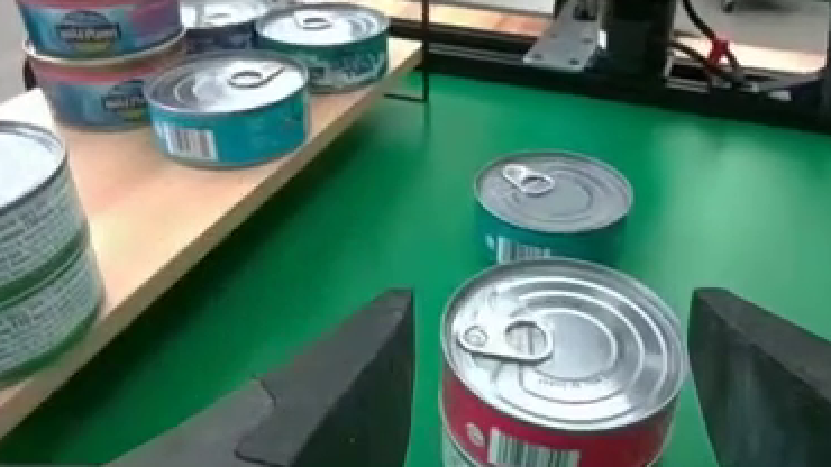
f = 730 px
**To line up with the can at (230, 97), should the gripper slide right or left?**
Left

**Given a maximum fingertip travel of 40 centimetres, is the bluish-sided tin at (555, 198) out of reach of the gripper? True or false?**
False

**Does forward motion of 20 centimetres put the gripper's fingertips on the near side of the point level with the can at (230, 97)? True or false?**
True

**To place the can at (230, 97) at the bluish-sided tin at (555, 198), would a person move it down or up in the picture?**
Down

